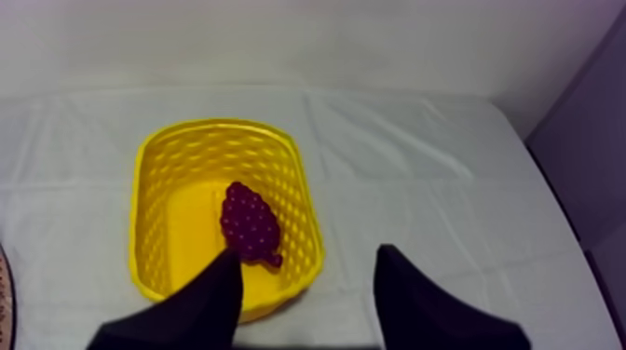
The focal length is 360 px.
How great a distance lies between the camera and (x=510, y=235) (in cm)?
52.5

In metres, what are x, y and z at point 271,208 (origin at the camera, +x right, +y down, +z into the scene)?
(-0.062, 0.038, 0.430)

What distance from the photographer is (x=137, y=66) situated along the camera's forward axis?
51.0cm

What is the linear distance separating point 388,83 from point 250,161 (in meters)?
0.347

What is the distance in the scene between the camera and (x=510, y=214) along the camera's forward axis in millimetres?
554

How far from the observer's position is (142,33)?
46.9 cm

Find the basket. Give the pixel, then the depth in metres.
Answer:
(168, 186), 0.407 metres

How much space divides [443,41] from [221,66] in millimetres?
394

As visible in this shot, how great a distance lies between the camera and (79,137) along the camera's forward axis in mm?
457

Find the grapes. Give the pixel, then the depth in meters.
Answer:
(248, 223), 0.387 meters

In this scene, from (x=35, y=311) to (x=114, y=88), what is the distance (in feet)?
1.238

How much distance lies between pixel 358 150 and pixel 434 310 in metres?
0.489

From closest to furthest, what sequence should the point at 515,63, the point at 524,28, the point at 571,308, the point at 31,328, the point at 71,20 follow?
the point at 31,328 < the point at 71,20 < the point at 571,308 < the point at 524,28 < the point at 515,63

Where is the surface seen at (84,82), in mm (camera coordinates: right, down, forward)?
(-400, -158, 496)

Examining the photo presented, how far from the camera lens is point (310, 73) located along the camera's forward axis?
60.4cm

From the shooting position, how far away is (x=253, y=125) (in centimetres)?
40.1

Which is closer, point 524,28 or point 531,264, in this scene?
point 531,264

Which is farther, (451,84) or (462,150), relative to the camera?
(451,84)

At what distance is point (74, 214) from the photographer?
1.281 feet
